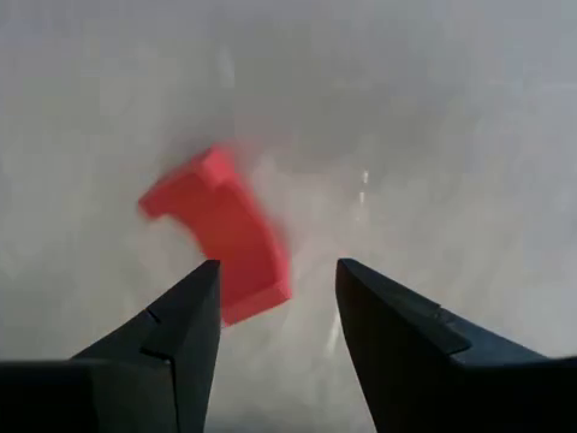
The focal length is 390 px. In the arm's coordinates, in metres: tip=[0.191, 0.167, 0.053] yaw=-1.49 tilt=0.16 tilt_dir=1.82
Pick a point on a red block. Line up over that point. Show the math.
Red block: at (219, 232)
Where the gripper would land: (299, 207)
Gap right in the image ≈ -0.033 m
Gap up in the image ≈ -0.009 m
Image right, in the arm's axes = (cos(yaw), sin(yaw)) = (cos(-1.49), sin(-1.49)) = (0.081, -0.997)
Image up, in the arm's axes = (-sin(yaw), cos(yaw)) = (0.997, 0.081)
Move = gap right * image right + gap up * image up = -0.033 * (0.081, -0.997) + (-0.009) * (0.997, 0.081) = (-0.012, 0.032) m
New position = tip + move = (0.191, 0.167) + (-0.012, 0.032) = (0.179, 0.199) m
Length of the move = sqrt((-0.012)^2 + 0.032^2) = 0.034 m
Already lined up (within 0.02 m)? 0.034 >= 0.02, so no
